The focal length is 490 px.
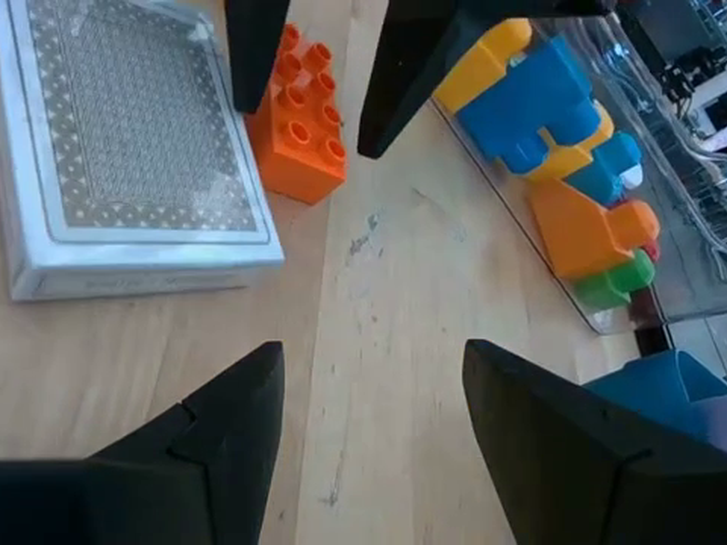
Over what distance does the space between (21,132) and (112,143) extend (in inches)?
0.77

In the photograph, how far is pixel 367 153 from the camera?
189 millimetres

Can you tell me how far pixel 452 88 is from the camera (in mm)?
297

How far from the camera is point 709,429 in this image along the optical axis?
0.572ft

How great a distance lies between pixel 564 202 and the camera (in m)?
0.320

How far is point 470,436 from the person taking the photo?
0.199 m

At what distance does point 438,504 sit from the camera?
0.562ft

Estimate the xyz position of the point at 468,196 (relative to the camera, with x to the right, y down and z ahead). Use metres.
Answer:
(0.060, -0.044, 0.286)

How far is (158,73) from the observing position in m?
0.135

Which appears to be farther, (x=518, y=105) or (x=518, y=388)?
(x=518, y=105)

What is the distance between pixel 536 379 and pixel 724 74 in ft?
9.769

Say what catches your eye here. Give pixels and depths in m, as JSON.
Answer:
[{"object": "orange brick", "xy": [300, 114], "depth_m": 0.171}]

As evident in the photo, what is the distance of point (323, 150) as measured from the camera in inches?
6.65

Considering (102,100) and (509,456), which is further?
(102,100)

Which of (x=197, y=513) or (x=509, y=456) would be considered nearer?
(x=197, y=513)

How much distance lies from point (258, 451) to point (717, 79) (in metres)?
3.018

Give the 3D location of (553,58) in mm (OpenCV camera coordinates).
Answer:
(103, -117, 275)

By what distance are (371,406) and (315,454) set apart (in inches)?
1.20
